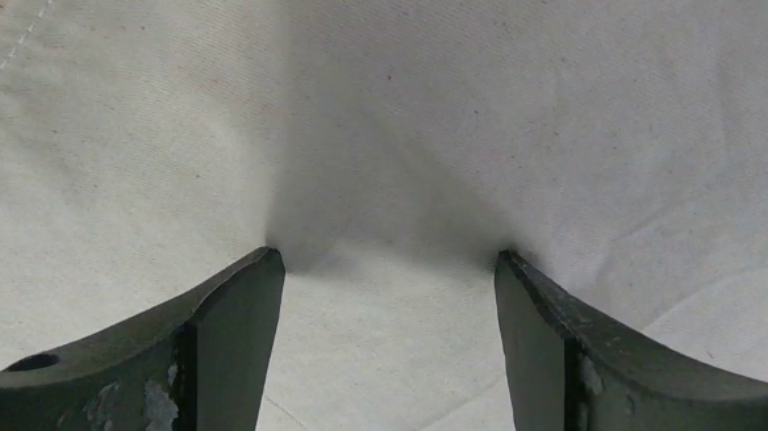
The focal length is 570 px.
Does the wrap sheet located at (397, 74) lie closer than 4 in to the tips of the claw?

yep

